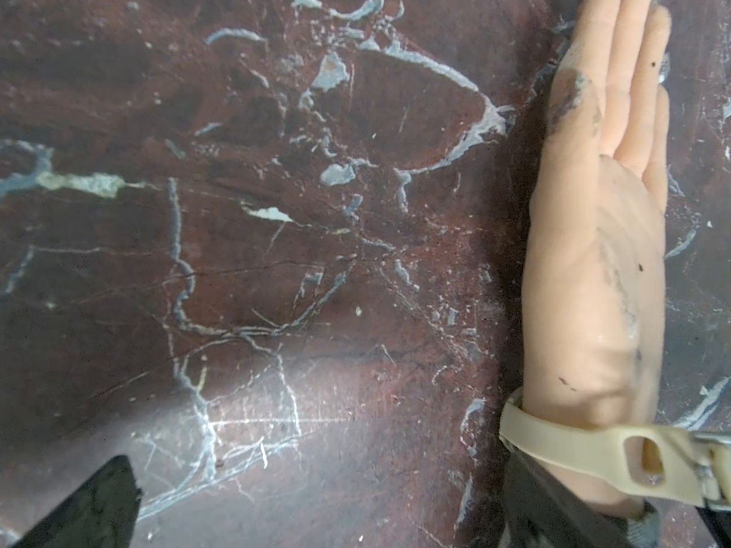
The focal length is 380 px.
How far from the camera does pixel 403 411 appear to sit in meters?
0.160

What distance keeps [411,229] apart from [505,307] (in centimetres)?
6.1

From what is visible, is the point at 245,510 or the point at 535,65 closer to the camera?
the point at 245,510

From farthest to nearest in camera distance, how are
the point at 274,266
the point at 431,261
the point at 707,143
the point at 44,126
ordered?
the point at 707,143 > the point at 431,261 > the point at 274,266 > the point at 44,126

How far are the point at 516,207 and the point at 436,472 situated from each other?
114 millimetres

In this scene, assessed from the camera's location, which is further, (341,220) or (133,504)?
(341,220)

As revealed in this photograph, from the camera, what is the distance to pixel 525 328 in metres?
0.153

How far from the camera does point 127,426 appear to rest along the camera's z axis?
109 millimetres

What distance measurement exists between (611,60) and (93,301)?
207 mm

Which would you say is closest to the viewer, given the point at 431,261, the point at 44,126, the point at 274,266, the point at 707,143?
the point at 44,126

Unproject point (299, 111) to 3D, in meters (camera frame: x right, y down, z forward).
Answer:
(-0.023, -0.051, 0.122)

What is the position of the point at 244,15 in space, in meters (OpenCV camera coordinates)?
(-0.038, -0.075, 0.109)

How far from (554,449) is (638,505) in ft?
0.108

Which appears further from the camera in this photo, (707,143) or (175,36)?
(707,143)

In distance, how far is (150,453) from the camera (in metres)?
0.114

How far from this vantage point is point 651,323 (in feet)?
0.509

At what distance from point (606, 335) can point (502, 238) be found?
2.07 inches

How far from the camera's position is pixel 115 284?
0.335 ft

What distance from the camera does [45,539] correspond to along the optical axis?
0.062m

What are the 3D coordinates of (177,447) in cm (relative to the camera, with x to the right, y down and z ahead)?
(-6.2, 5.3, 11.8)

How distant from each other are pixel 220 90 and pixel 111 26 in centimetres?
3.2

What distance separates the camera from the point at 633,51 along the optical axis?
0.164 m

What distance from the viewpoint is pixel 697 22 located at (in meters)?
0.218
